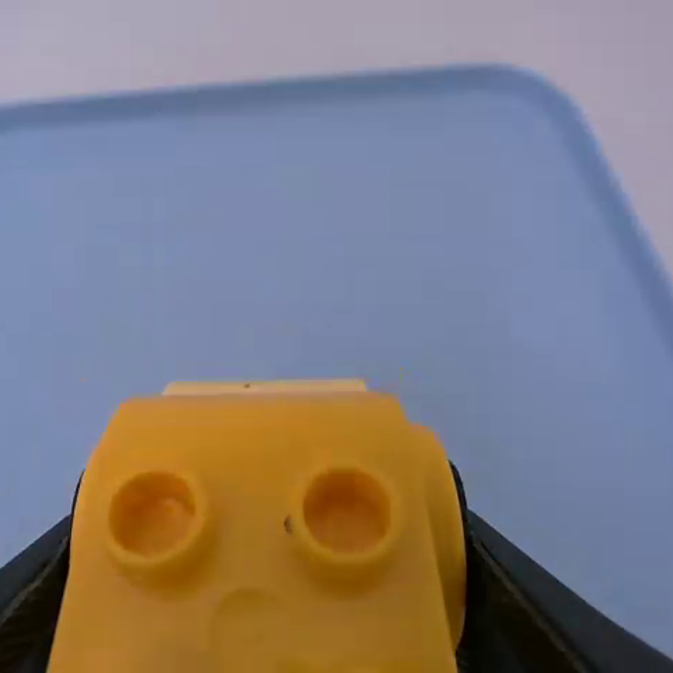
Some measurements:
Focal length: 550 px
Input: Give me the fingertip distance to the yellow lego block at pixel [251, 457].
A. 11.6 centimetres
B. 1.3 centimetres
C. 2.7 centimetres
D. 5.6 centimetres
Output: C.
